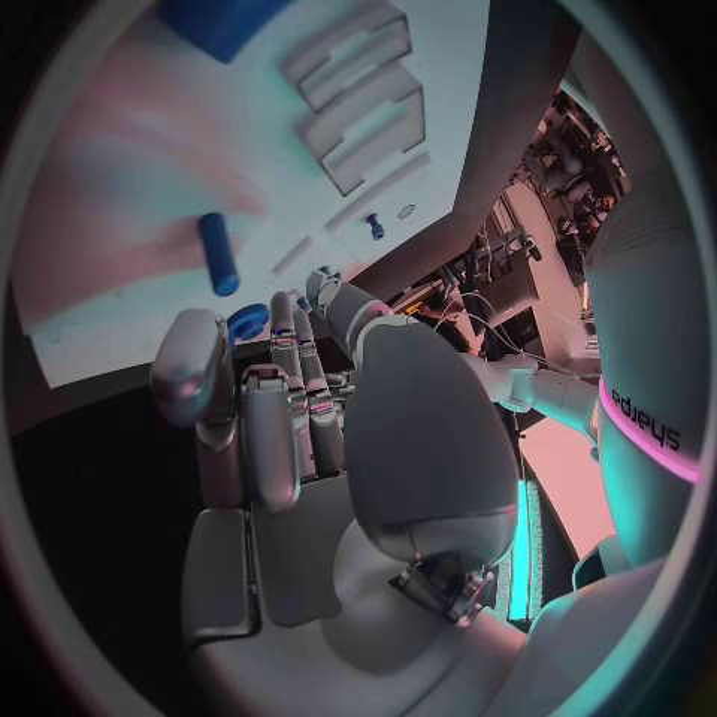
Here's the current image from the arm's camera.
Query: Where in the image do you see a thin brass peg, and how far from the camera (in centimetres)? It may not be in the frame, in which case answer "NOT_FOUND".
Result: NOT_FOUND
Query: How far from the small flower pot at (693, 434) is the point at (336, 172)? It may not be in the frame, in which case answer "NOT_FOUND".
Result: NOT_FOUND
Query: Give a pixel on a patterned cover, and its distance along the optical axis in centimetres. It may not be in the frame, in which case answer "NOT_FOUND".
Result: NOT_FOUND
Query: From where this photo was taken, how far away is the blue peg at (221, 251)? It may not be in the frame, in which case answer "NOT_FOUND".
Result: About 8.8 centimeters from the camera.
